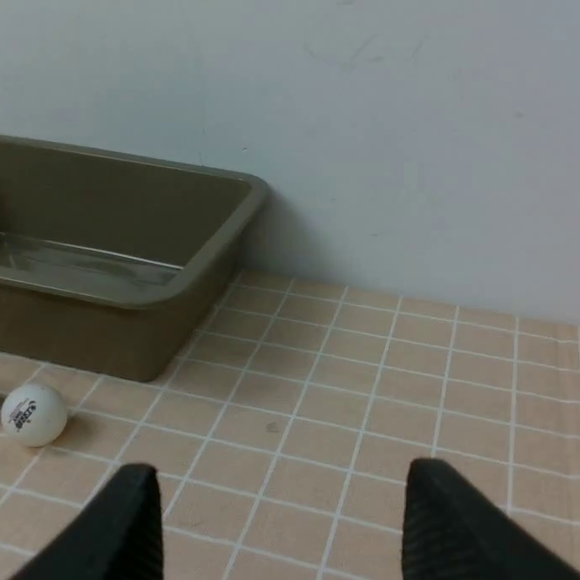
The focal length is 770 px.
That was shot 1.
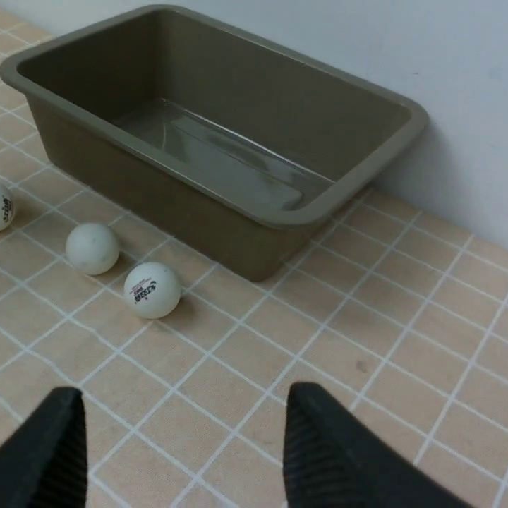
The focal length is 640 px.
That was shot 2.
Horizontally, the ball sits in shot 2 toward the left.
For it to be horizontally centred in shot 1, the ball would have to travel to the right.
